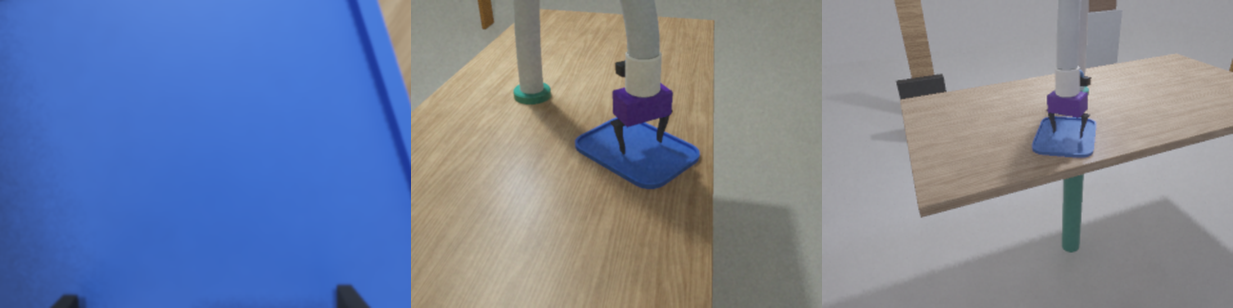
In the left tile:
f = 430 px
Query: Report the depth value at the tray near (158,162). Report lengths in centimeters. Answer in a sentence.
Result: The tray near (158,162) appears at a camera distance of 13.4 centimeters.
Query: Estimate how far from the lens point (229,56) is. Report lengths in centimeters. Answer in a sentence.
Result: Point (229,56) lies at roughly 12.9 centimeters from the camera.
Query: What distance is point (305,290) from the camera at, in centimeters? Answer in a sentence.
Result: Point (305,290) lies at roughly 13.9 centimeters from the camera.
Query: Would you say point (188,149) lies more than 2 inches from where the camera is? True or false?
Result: true
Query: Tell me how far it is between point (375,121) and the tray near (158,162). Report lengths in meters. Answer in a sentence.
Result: Point (375,121) and the tray near (158,162) are 0.068 meters apart.
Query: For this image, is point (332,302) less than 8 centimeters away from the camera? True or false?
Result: false
